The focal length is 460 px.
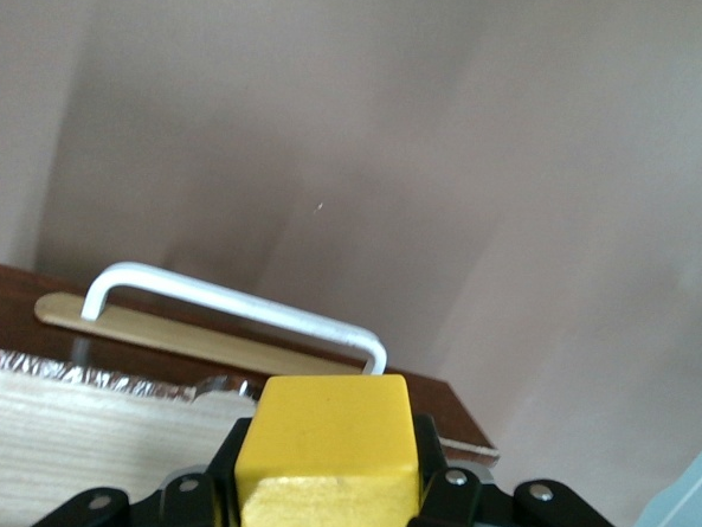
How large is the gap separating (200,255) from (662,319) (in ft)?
1.645

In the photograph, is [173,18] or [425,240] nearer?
[173,18]

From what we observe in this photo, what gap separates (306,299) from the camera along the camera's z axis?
41.3cm

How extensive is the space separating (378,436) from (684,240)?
0.493m

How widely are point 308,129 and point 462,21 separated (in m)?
0.142

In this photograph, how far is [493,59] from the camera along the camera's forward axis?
0.361 metres

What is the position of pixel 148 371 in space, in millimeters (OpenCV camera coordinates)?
(-93, 50, 212)

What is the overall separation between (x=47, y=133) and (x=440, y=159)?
0.293 metres

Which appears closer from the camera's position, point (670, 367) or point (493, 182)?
point (493, 182)

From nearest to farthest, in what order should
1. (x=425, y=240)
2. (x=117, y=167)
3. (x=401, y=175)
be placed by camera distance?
(x=117, y=167) < (x=401, y=175) < (x=425, y=240)

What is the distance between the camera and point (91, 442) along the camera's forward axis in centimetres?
26.9

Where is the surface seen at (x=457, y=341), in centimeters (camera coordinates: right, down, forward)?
(10.9, 8.0, 46.6)

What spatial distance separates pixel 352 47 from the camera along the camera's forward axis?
33.8 cm

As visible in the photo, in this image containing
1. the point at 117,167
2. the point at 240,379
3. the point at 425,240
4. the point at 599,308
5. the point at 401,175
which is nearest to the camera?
the point at 240,379

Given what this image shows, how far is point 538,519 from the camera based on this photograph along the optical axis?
9.6 centimetres

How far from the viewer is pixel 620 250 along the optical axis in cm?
46.0

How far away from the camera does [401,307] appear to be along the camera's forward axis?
43.6cm

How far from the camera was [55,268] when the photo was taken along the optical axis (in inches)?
14.12

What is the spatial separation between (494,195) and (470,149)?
50mm

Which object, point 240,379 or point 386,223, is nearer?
point 240,379

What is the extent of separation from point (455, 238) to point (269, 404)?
310mm

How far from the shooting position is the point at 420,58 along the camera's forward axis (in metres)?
0.350

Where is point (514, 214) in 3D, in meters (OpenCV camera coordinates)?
(0.151, -0.045, 0.420)
